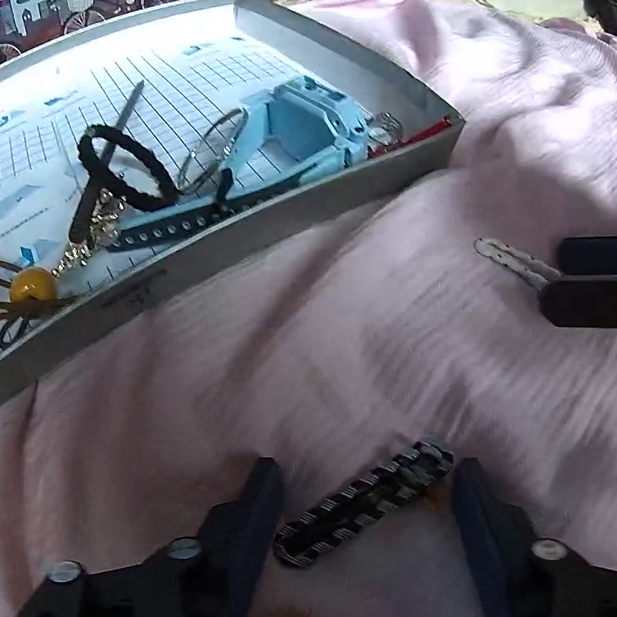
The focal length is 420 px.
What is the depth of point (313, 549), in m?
0.103
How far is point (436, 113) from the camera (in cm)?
18.2
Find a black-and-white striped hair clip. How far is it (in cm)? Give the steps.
Position in the image: (362, 509)
Edges: (348, 480), (375, 523)
Apparent span = sqrt((375 - 348)^2 + (523 - 480)^2) = 51 px
Physical span ≈ 1.4 cm
Distance = focal length * physical span / apparent span = 420 * 1.4 / 51 = 11.5 cm
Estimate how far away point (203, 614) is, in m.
0.062
